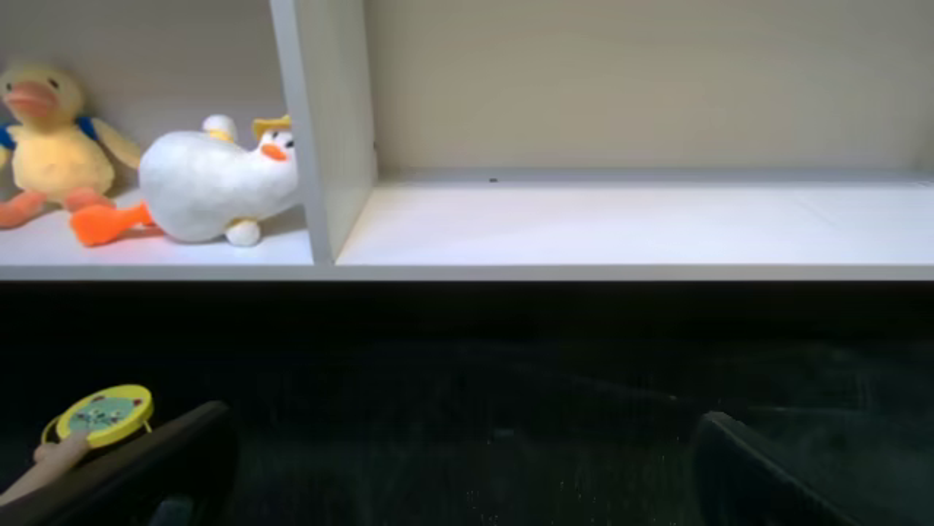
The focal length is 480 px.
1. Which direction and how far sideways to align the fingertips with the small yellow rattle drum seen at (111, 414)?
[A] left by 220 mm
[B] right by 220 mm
A
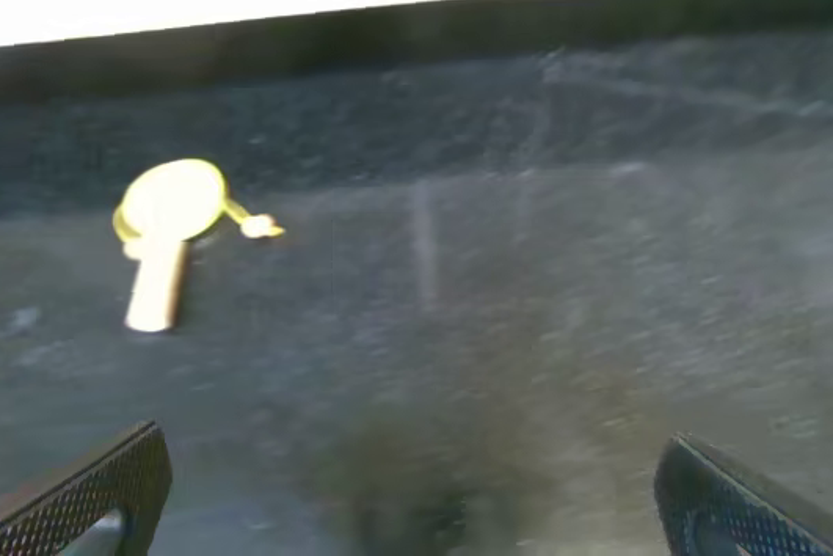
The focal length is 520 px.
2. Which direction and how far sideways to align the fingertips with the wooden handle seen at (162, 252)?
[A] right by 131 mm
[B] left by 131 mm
B
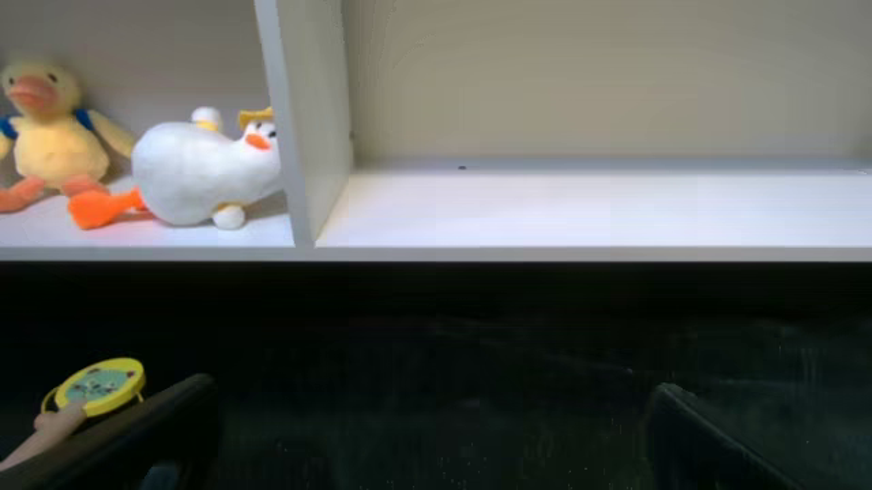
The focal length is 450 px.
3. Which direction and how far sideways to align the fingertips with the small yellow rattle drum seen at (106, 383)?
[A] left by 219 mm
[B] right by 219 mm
A
